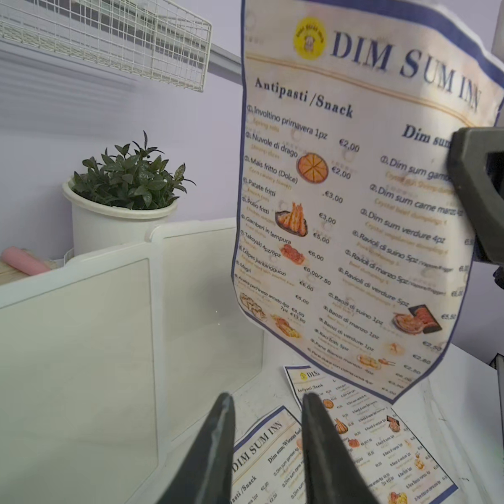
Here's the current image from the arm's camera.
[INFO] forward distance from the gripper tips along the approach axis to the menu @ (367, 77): 0.06 m.
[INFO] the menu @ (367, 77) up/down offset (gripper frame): Up by 0.09 m.
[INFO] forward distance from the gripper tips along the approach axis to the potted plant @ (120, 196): 0.34 m.
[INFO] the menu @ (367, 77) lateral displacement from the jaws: Right by 0.04 m.
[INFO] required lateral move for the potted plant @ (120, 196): Left.
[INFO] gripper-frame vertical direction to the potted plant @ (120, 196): Down.
